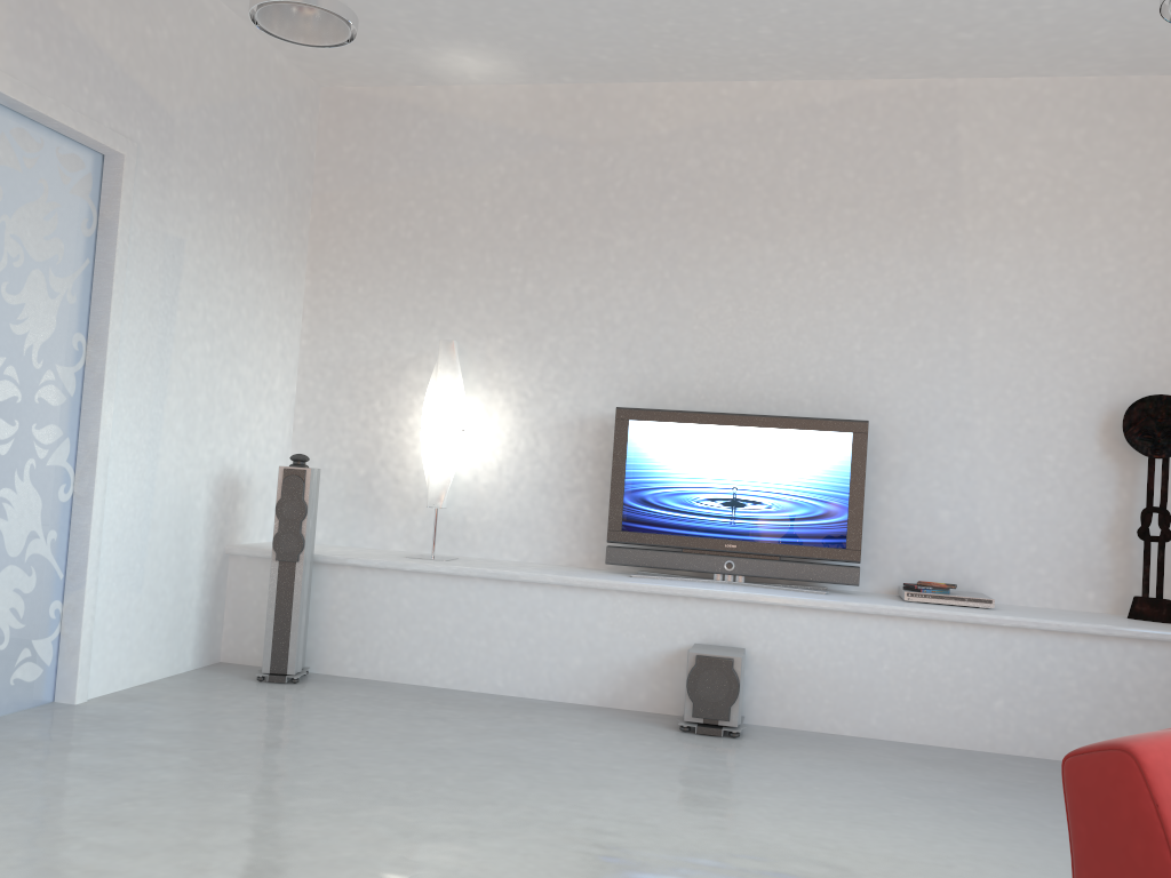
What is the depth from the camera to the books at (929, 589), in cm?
524.1
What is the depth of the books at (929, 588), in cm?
524.4
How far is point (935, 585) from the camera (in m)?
5.221
